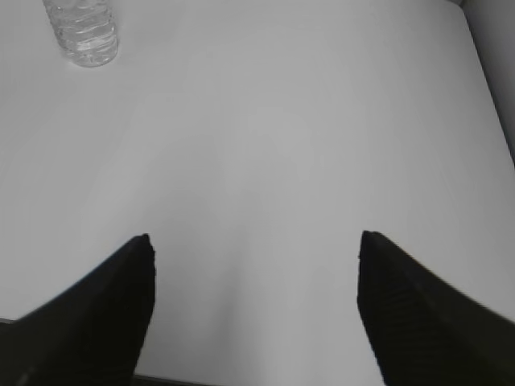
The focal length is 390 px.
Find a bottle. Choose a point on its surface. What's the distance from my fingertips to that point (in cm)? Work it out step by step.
Where the fingertips would meet: at (255, 261), depth ≈ 12.1 cm
Bottle: at (83, 23), depth ≈ 43.0 cm
Ahead = object depth − fingertip depth = 43.0 − 12.1 = 30.9 cm
Right of the fingertips ≈ -18.9 cm
Down from the fingertips ≈ -19.3 cm
Distance = √(ahead² + right² + down²) = √(30.9² + (-18.9)² + (-19.3)²) = 41.0 cm
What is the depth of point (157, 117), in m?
0.45
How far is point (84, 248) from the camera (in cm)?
35.4
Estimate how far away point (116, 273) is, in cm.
9.3
